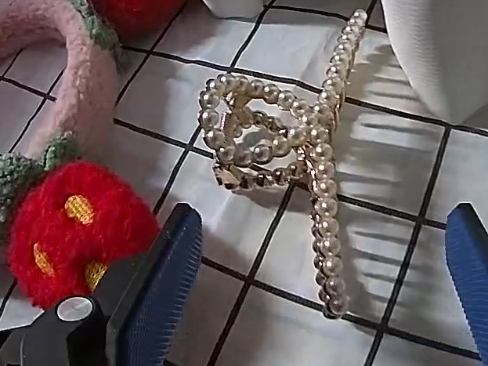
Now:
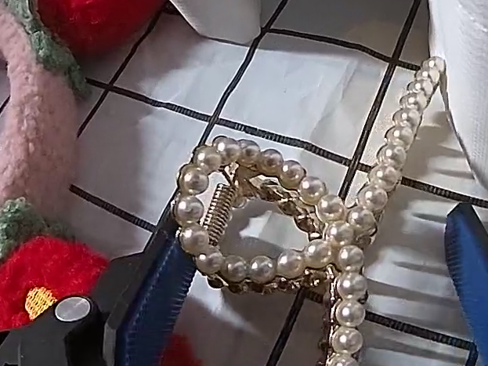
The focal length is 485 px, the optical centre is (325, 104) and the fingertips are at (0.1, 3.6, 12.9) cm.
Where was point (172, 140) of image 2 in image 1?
[192, 95]
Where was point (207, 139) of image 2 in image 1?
[221, 78]
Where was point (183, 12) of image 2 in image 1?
out of view
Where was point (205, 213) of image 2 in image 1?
[221, 129]
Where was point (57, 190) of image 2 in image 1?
[106, 126]
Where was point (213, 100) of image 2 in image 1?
[229, 57]
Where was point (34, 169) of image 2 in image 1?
[83, 112]
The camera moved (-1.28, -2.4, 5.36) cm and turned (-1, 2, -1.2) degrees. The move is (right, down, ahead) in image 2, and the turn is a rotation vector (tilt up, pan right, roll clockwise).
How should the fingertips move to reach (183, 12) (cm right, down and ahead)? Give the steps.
Same point in image 1: out of view, so can't triangulate
Depth by eye ≈ 15.6 cm
Right of the camera ≈ -4.8 cm
Down from the camera ≈ -3.1 cm
Offset = (right, down, depth) − fingertips = (-4.8, -3.1, 15.6) − (0.1, 3.6, 12.9) = (-4.9, -6.7, 2.7) cm
Would the fingertips close on that exact spot? no
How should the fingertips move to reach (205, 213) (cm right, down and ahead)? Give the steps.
Same point in image 1: (221, 129)
Lens distortion: small
Without the rotation = (221, 129) rotated by (1, -2, 1.2) degrees = (203, 118)
Shift in y = 118 − 213 = -95 px
Pixels from centre = 118 − 104 = 14 px
Depth = (focal length × move down − pixels from centre × move ahead) / shift = (485 × (-2.4) − 14 × 5.36) / (-95) = (-1164 − 75.04) / (-95) = -1239.04 / (-95) = 13.0 cm
Right of the camera ≈ -3.4 cm
Down from the camera ≈ 3.1 cm
Offset = (right, down, depth) − fingertips = (-3.4, 3.1, 13.0) − (0.1, 3.6, 12.9) = (-3.5, -0.5, 0.1) cm
Would the fingertips close on that exact spot? maybe
